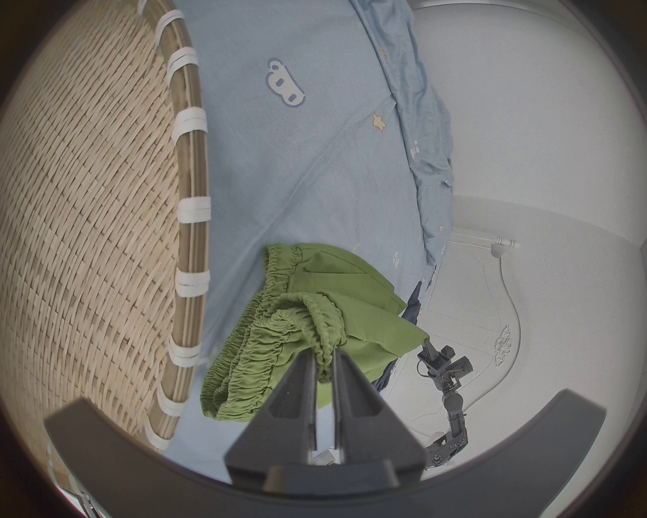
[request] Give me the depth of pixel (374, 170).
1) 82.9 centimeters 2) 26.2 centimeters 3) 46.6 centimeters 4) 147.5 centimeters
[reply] 2) 26.2 centimeters
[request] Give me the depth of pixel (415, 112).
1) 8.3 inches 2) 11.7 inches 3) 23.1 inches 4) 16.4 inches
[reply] 2) 11.7 inches
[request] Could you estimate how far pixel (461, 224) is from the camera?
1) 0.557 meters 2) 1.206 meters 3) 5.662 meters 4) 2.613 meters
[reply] 2) 1.206 meters
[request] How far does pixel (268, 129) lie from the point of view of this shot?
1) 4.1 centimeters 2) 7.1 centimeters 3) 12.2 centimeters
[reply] 3) 12.2 centimeters
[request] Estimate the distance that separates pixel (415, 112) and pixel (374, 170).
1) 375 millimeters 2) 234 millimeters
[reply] 2) 234 millimeters
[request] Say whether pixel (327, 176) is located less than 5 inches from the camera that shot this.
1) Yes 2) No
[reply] 2) No
